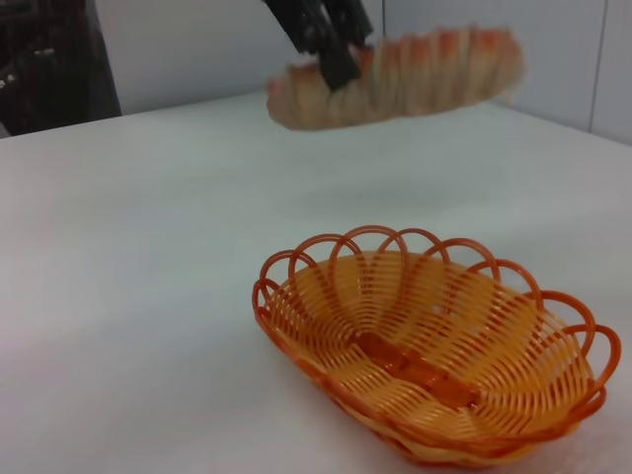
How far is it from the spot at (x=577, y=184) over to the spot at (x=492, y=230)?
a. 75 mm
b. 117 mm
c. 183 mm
b.

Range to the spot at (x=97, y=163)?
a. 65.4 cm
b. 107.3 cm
a.

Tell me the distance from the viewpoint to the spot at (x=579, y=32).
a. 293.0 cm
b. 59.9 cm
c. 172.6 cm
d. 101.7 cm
b.

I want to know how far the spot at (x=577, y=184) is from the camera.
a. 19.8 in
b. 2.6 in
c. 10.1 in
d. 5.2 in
a.

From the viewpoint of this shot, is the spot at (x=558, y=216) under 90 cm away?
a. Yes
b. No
a.

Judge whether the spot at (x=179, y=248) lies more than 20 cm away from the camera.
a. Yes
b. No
a.

